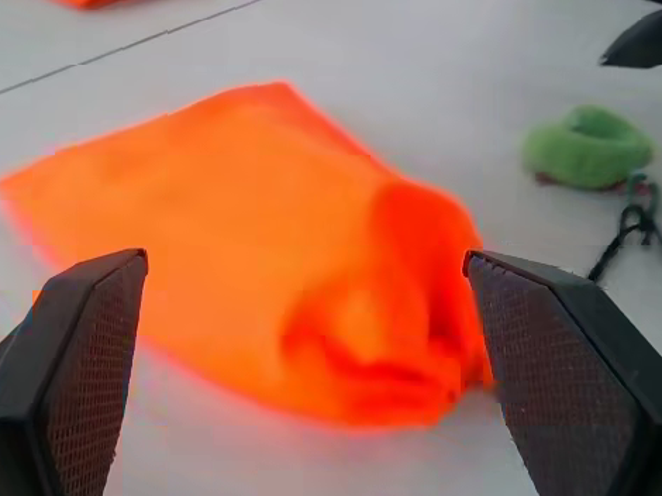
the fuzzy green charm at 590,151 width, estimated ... 6.5 centimetres
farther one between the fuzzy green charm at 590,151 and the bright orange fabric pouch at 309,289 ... the fuzzy green charm
